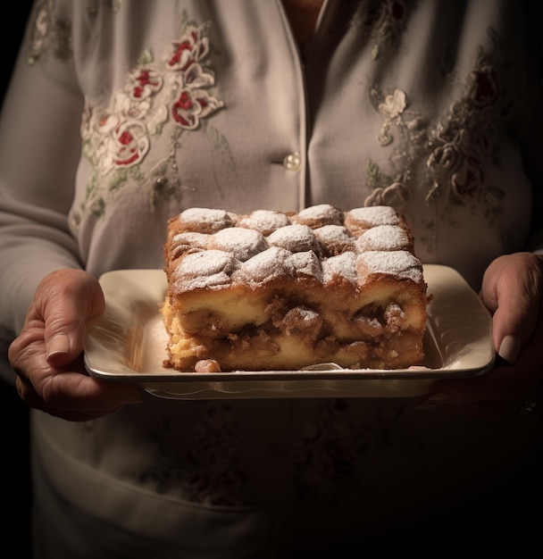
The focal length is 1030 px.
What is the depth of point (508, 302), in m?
0.762
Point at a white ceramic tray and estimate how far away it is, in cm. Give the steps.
Position in the image: (146, 346)
Opposite edges: (85, 346), (492, 350)
Span in the image = √((492 - 85)² + (350 - 346)²) = 407 px
Real span ≈ 29.2 cm
Depth = focal length · real span / span in the image = 1030 · 29.2 / 407 = 73.9 cm
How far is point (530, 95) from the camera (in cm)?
88.7
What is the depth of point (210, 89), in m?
0.846
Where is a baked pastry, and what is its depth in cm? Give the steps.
Position in the image: (292, 290)
Opposite edges: (167, 288), (426, 290)
Span in the image = √((426 - 167)² + (290 - 288)²) = 259 px
Real span ≈ 18.2 cm
Depth = focal length · real span / span in the image = 1030 · 18.2 / 259 = 72.4 cm
